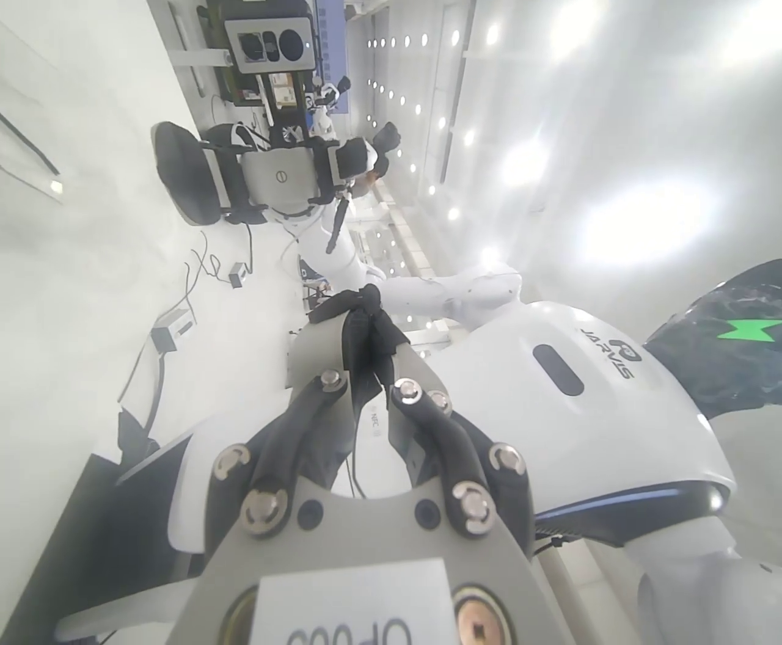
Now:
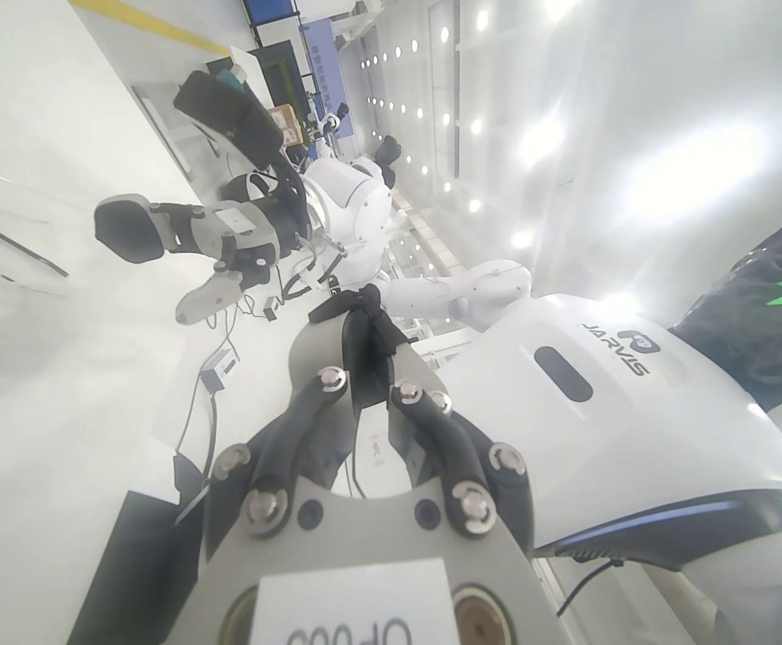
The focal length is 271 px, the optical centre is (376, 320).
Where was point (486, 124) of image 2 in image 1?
[477, 138]
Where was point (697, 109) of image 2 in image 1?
[654, 170]
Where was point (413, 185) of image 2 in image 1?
[399, 181]
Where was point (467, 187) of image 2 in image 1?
[450, 194]
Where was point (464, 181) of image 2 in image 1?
[448, 188]
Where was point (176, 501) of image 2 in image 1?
[118, 460]
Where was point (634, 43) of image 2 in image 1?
[617, 97]
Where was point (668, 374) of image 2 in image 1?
[649, 379]
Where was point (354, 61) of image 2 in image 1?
[361, 37]
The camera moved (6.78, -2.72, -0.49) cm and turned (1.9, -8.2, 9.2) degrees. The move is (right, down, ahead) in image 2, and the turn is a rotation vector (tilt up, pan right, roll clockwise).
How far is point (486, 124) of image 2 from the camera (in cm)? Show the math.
Match in image 1: (477, 138)
Lens distortion: small
Without the rotation = (477, 138) rotated by (-1.9, 8.2, -9.2) degrees = (489, 123)
Shift in x = 489 - 486 = 3 px, too small to triangulate
Estimated depth: about 462.7 cm
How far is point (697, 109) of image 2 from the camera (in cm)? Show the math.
Match in image 1: (654, 170)
Lens distortion: small
Without the rotation = (654, 170) rotated by (-1.9, 8.2, -9.2) degrees = (706, 105)
Shift in x = 706 - 697 = 9 px, too small to triangulate
Estimated depth: about 261.6 cm
